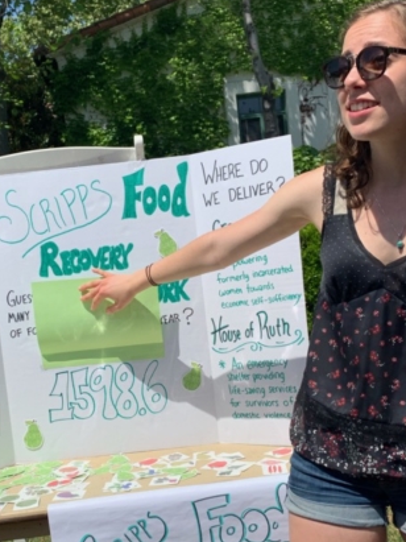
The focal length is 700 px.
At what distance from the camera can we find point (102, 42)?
1350 cm

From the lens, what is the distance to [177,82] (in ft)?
44.5

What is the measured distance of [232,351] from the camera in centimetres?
229

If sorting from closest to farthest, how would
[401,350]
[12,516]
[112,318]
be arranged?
1. [401,350]
2. [12,516]
3. [112,318]

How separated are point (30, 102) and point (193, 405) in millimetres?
12441

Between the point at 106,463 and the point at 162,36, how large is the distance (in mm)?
12536

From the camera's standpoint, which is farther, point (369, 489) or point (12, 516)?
point (12, 516)

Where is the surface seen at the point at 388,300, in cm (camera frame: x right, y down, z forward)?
(35, 6, 136)

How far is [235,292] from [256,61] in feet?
37.9

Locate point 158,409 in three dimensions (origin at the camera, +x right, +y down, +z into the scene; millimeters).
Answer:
(-146, 457, 2268)

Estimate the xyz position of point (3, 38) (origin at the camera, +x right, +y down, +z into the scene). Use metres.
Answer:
(-3.91, -4.53, 13.70)

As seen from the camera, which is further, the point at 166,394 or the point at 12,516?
the point at 166,394

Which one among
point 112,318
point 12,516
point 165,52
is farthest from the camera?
point 165,52

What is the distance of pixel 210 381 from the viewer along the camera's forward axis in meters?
2.31

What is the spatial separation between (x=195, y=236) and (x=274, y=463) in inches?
30.5

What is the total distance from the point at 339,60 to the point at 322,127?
512 inches

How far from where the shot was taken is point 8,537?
177cm

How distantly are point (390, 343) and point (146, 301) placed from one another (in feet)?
3.38

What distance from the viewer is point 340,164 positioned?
1.54m

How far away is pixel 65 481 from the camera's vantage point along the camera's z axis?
1.99m

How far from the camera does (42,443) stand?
2202mm

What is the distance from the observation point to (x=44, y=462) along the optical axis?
220 cm

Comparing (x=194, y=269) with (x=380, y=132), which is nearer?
(x=380, y=132)
